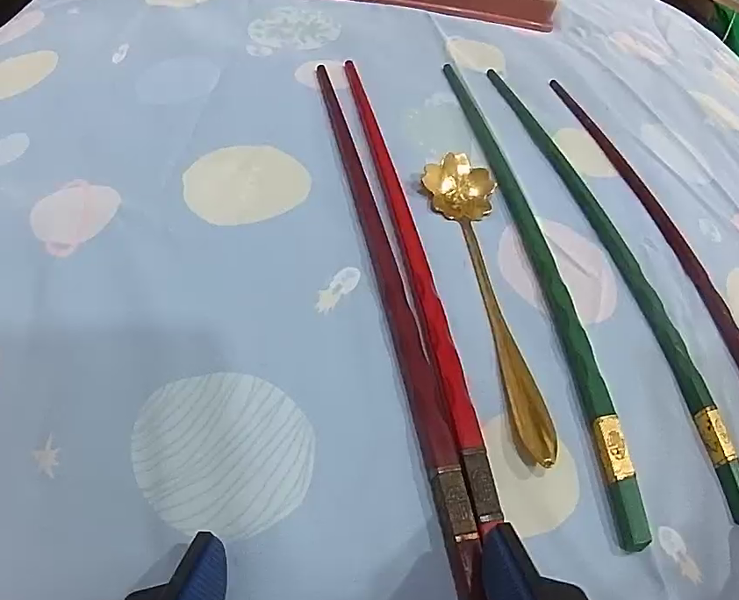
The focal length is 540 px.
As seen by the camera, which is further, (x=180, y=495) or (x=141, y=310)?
(x=141, y=310)

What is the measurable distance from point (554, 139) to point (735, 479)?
16.8 centimetres

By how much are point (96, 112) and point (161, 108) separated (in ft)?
0.106

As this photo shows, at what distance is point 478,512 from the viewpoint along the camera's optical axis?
12.4cm

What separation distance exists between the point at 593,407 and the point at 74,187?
0.199m

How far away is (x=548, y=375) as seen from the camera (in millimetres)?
158

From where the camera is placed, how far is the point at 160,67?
242 mm

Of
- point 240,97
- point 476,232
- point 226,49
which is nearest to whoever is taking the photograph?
point 476,232

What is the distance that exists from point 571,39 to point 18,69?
352 millimetres

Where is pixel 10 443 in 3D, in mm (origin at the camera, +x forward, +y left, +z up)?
(123, 100, -36)

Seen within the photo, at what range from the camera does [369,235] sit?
0.182m

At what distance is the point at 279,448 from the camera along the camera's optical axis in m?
0.134

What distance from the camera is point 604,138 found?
0.814ft

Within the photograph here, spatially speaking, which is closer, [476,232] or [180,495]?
[180,495]

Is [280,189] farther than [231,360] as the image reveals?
Yes

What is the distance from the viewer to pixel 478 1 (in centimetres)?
32.9

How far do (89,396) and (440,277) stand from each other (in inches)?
4.49

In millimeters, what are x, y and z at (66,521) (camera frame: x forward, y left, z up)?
(113, 78, -53)

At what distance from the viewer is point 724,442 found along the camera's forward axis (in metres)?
0.146

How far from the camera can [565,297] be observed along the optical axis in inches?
6.84

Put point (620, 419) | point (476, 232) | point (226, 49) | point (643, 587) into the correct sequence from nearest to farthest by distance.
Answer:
point (643, 587) → point (620, 419) → point (476, 232) → point (226, 49)

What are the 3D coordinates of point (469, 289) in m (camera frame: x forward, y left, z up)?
(0.175, -0.032, 0.004)

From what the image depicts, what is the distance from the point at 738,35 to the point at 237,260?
108.3cm
